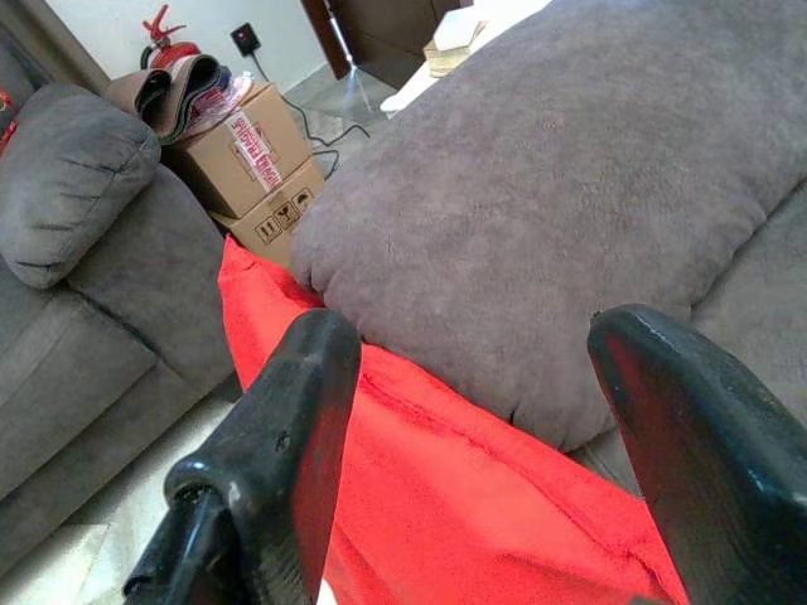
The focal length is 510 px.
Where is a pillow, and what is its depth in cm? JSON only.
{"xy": [589, 169], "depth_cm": 31.7}
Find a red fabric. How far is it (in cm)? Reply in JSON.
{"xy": [460, 509], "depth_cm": 24.2}
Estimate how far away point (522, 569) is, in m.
0.231
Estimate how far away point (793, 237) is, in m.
0.359
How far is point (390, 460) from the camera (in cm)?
27.1
